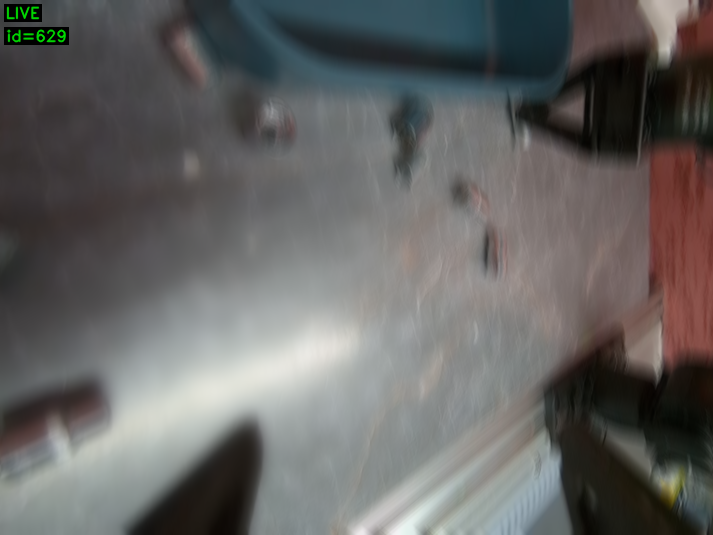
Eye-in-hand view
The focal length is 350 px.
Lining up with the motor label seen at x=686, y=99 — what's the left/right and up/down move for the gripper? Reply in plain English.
You'd go 6.8 in right and 2.4 in up.
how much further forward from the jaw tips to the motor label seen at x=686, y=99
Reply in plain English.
It's 6.7 in.
